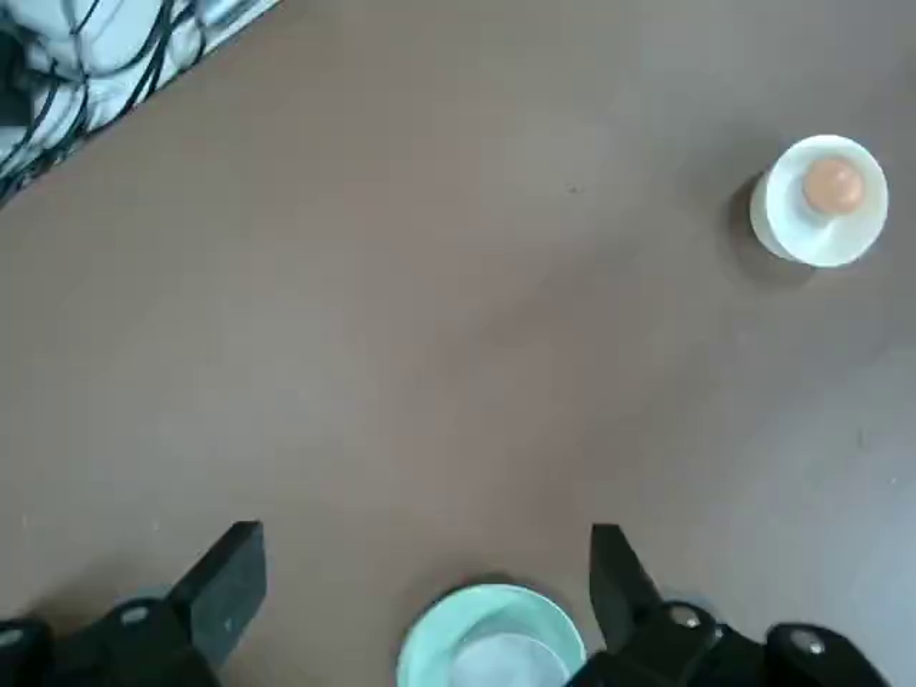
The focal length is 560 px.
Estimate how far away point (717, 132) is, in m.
0.545
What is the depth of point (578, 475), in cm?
55.5
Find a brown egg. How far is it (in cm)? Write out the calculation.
Location: (835, 185)
Endpoints: (834, 156), (834, 215)
Span in the image = 215 − 156 = 59 px
True span ≈ 5.4 cm
Depth = focal length × true span / span in the image = 560 × 5.4 / 59 = 51.3 cm
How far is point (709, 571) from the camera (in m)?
0.572
